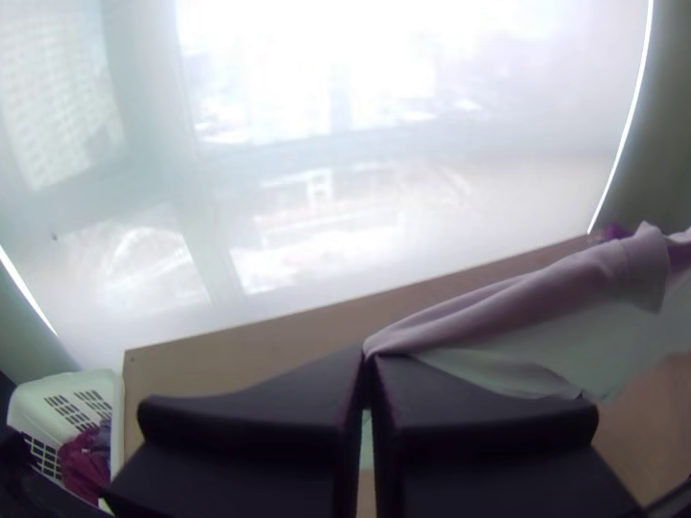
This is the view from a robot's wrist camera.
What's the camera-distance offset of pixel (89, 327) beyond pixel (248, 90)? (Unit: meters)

0.209

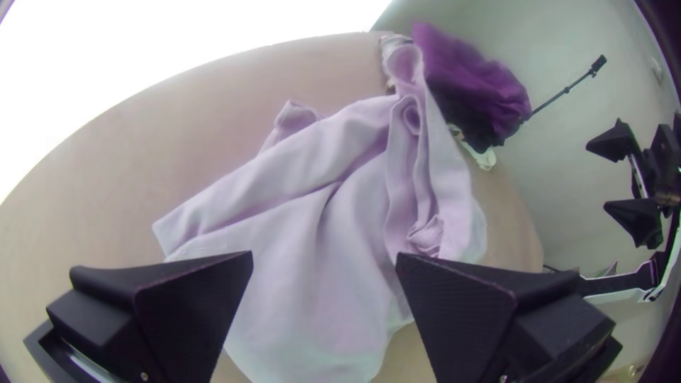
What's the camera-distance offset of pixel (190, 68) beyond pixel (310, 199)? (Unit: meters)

0.074

